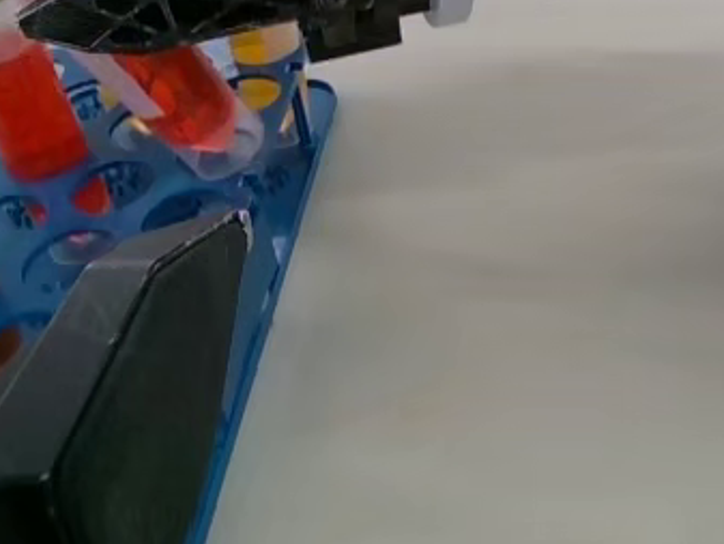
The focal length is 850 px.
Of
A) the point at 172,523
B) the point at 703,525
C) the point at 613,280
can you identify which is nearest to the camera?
the point at 172,523

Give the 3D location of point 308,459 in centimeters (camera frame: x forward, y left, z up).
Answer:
(25.9, 1.5, -5.5)

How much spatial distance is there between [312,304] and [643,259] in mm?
118

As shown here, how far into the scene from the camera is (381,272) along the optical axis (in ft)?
1.017

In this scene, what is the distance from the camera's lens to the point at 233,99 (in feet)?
0.930

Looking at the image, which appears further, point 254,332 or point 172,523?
point 254,332

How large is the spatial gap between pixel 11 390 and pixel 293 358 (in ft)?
0.731

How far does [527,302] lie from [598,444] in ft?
0.194

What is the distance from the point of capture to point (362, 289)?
306 millimetres

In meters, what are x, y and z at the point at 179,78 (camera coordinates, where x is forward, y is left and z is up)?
(0.265, 0.056, 0.060)

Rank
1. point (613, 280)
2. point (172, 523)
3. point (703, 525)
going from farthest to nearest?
point (613, 280) > point (703, 525) > point (172, 523)

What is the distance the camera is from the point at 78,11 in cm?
22.7

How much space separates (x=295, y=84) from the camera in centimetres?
33.1

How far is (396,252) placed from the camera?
0.316 metres

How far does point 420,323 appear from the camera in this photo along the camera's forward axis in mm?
288

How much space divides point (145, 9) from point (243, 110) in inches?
2.63

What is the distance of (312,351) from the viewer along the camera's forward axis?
0.290 m

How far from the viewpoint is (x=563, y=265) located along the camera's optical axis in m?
0.293

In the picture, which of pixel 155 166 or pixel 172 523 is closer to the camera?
pixel 172 523

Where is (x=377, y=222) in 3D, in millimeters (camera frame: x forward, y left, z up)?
(330, -6, 19)

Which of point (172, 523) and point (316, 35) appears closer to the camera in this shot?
point (172, 523)

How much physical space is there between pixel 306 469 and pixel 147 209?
96 millimetres

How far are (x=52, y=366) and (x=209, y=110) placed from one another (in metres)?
0.216
